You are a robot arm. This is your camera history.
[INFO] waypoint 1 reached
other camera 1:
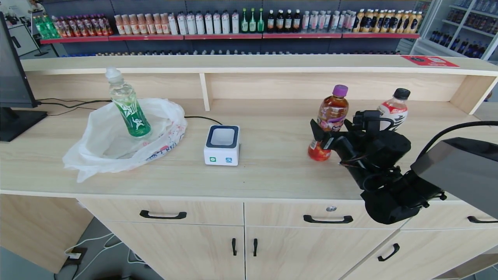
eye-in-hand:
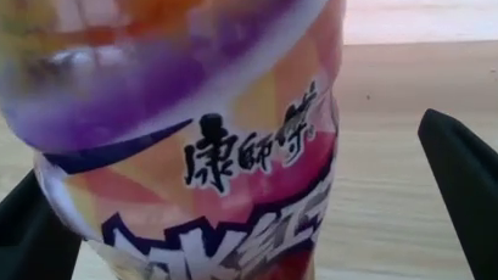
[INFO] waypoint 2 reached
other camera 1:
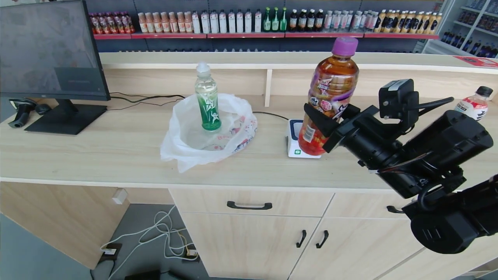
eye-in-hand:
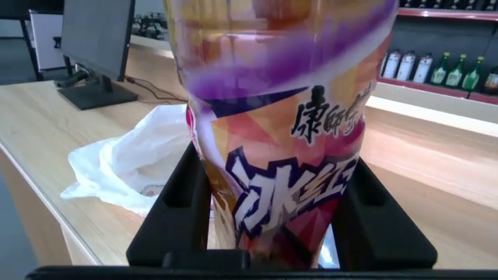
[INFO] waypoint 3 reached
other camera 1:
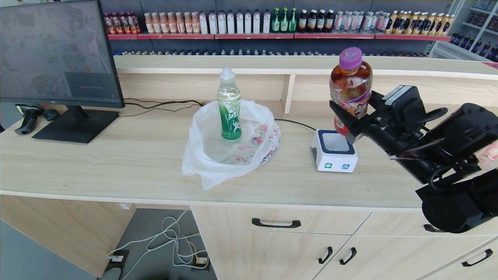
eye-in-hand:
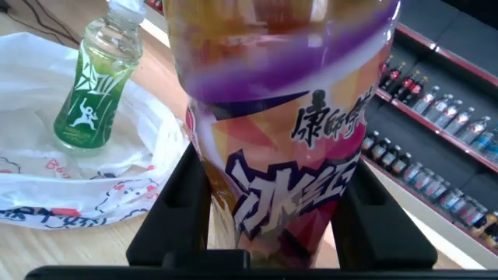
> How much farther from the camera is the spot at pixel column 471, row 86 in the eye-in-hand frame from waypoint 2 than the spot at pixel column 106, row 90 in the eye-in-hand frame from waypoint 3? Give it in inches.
46.7 inches
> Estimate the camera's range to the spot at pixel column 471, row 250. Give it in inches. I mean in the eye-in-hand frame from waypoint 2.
around 13.0 inches
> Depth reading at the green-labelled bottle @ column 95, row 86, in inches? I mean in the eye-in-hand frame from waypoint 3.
around 11.9 inches
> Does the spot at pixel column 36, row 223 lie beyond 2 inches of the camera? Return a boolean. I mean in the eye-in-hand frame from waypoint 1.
true
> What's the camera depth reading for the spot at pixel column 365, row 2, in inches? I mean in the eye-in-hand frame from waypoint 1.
around 13.7 inches
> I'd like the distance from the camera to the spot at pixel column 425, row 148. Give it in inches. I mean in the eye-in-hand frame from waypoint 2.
around 17.9 inches
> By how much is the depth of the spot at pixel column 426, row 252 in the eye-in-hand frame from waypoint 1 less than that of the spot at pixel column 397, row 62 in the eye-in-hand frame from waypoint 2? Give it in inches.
60.5 inches
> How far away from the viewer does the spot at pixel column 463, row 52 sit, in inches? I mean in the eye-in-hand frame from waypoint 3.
around 63.0 inches
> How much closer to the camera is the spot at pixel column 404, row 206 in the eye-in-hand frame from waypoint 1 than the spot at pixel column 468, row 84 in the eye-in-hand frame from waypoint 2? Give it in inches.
51.4 inches
